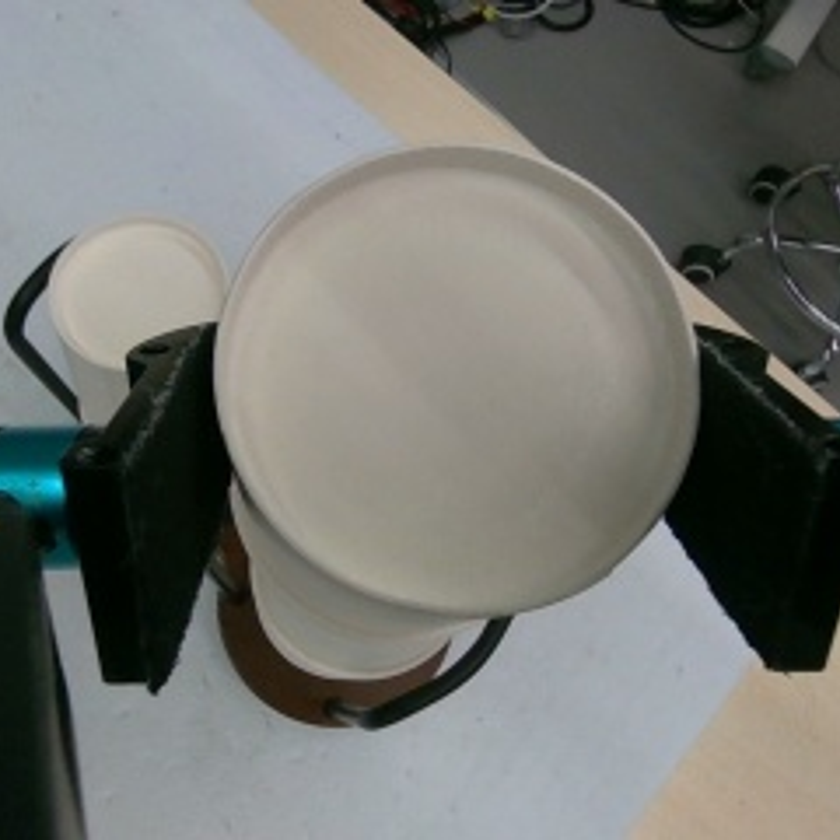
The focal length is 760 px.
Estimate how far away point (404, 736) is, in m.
0.335
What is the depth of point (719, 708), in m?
0.361
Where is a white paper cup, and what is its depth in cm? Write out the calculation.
Position in the image: (138, 271)
Edge pixels: (68, 351), (194, 234)
Span in pixels = √((194 - 68)² + (351 - 234)²) = 172 px
Physical span ≈ 5.3 cm
Depth = focal length × physical span / span in pixels = 760 × 5.3 / 172 = 23.4 cm
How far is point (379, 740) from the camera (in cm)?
33.3
